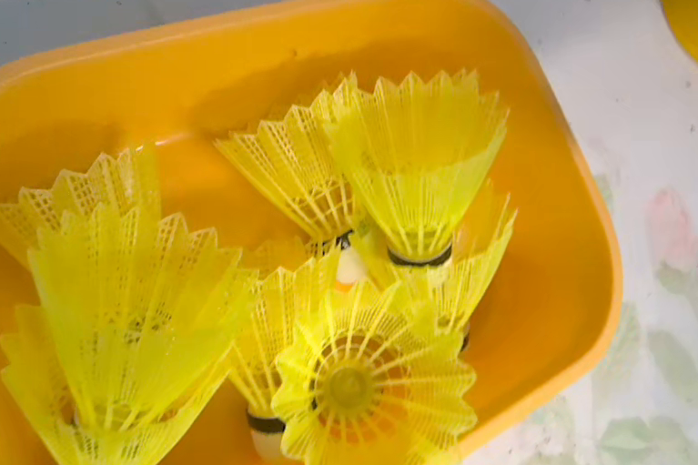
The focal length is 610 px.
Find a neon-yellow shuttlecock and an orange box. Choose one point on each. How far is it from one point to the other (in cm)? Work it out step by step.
Neon-yellow shuttlecock: pixel (372, 407), depth: about 22.0 cm
Orange box: pixel (185, 92), depth: about 24.1 cm
Offset in the image plane: about 13.0 cm
Depth offset = 24.1 - 22.0 = 2.1 cm
Total distance = sqrt(offset in the image plane^2 + depth offset^2) = sqrt(13.0^2 + 2.1^2) = 13.2 cm
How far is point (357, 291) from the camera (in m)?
0.214
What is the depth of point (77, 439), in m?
0.167
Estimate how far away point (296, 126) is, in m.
0.238
